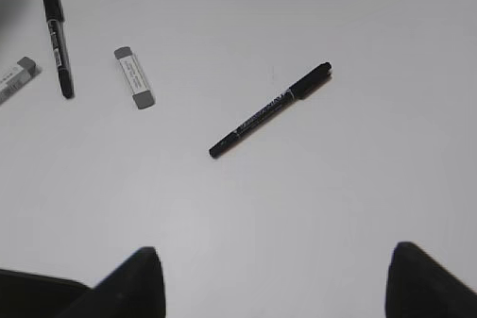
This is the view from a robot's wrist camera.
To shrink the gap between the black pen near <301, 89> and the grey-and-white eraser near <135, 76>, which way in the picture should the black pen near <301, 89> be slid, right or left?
left
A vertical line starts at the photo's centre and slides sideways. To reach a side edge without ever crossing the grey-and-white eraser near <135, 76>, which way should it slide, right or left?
right
